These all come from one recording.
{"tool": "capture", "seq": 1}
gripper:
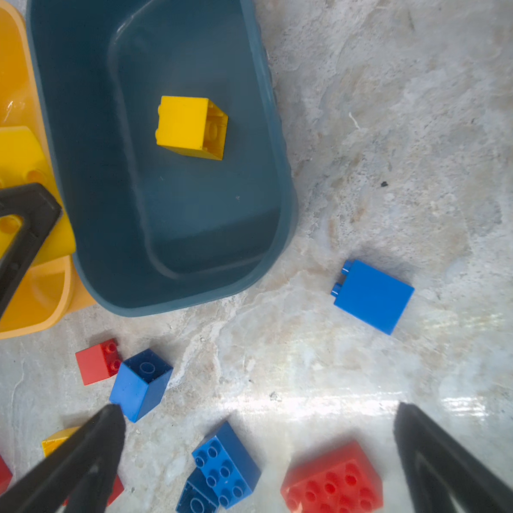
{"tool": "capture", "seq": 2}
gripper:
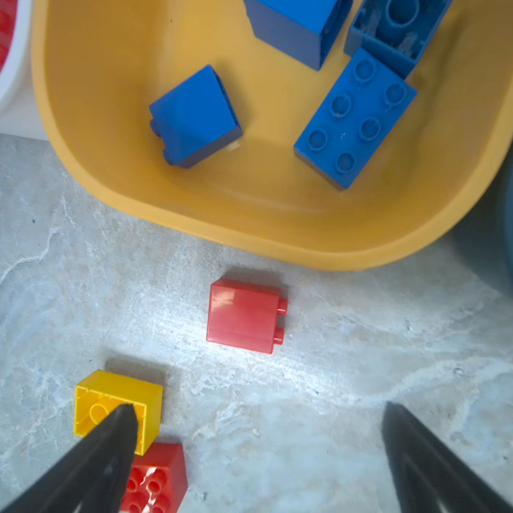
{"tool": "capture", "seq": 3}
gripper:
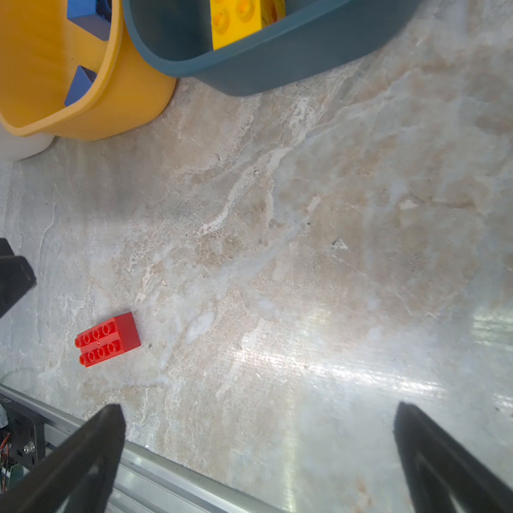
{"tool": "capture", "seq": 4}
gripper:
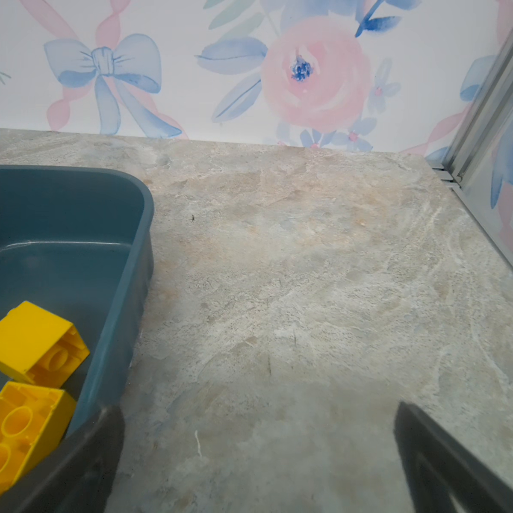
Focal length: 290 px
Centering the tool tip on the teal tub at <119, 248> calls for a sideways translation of 12 centimeters left.
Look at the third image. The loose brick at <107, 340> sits 22 centimeters from the gripper's fingertips.
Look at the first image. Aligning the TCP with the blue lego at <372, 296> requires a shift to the right.
